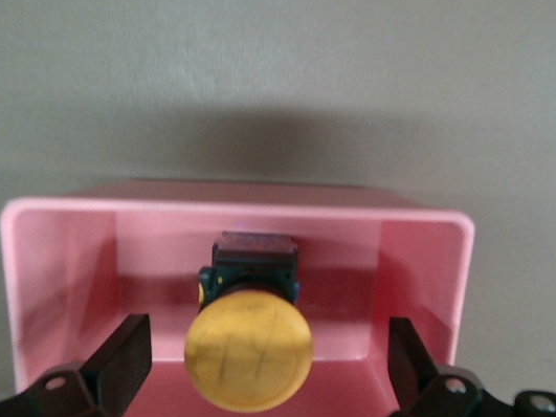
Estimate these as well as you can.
How far would my fingertips travel in a straight line to get to the yellow button at x=249, y=345 in centimetres? No need to be exact. Number only.
=> 5
